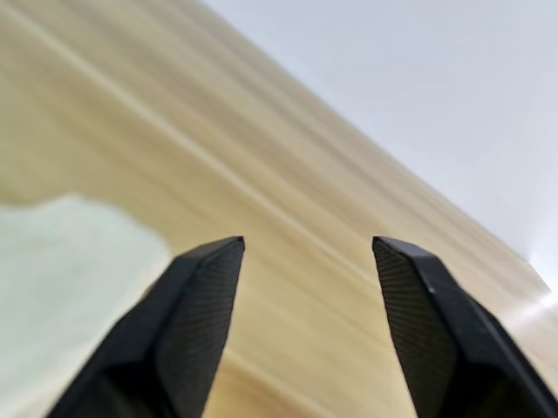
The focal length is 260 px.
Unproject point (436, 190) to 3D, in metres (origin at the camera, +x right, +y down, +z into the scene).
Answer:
(0.315, -0.072, 0.556)

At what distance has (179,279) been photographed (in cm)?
6.3

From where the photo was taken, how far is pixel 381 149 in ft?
1.75

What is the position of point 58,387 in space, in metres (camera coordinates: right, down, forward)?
(-0.084, 0.061, 0.097)

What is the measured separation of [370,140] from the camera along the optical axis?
54.1 centimetres

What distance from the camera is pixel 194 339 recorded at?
0.206 feet

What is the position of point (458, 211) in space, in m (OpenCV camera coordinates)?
(0.373, -0.029, 0.575)

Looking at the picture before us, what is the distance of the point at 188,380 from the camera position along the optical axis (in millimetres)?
61

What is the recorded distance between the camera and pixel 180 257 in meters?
0.08

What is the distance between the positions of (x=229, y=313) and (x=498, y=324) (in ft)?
0.24

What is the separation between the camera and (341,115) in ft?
1.68

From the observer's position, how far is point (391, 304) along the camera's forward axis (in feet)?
0.27

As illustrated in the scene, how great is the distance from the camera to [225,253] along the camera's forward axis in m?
0.08
